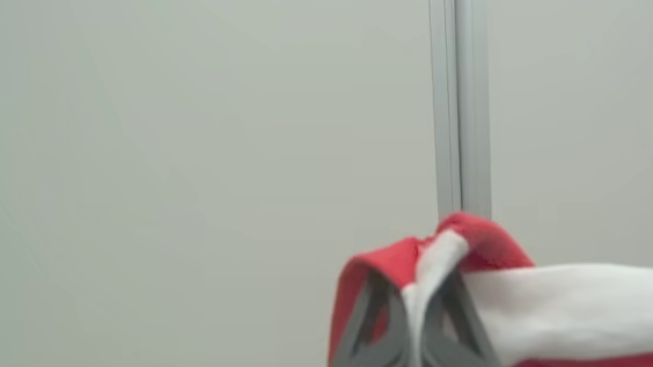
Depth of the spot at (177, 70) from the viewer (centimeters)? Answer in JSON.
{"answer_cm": 62.6}
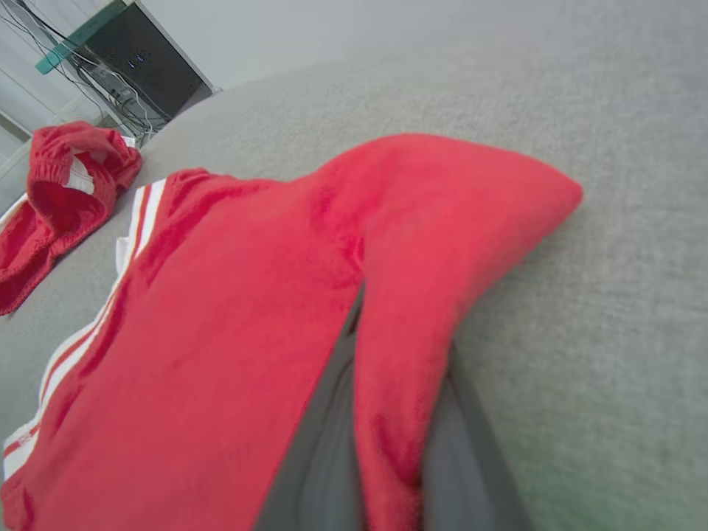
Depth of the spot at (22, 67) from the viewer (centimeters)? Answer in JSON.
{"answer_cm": 208.6}
